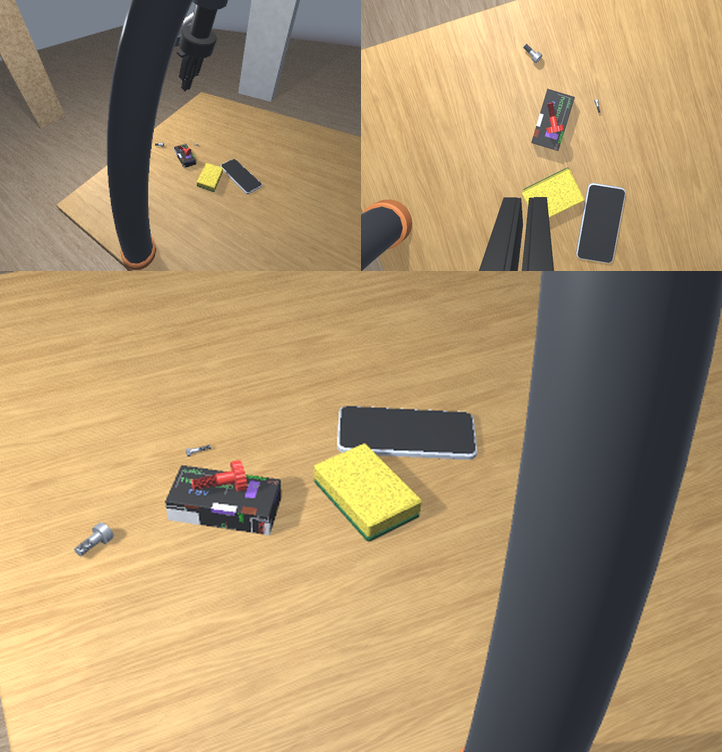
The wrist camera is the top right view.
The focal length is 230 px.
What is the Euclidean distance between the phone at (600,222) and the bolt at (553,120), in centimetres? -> Approximately 21.6cm.
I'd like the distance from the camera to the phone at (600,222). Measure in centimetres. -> Approximately 42.7cm.
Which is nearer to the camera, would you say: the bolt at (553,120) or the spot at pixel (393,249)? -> The bolt at (553,120).
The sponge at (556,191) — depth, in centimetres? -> Approximately 40.8cm.
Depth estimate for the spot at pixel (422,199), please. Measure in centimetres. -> Approximately 43.7cm.
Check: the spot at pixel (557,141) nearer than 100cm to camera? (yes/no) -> Yes.
